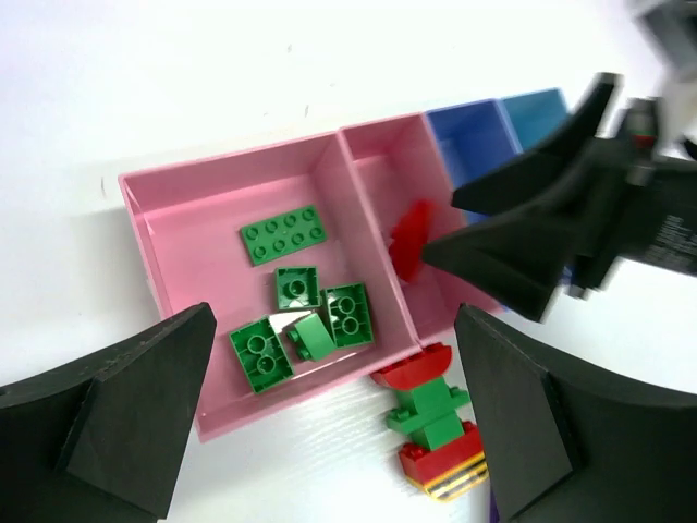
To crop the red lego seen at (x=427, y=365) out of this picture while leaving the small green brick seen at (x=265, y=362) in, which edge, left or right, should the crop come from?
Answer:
right
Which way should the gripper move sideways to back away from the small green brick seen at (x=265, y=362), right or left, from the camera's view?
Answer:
right
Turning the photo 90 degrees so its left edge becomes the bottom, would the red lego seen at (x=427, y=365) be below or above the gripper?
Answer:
above
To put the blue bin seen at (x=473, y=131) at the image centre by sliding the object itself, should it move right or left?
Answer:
left
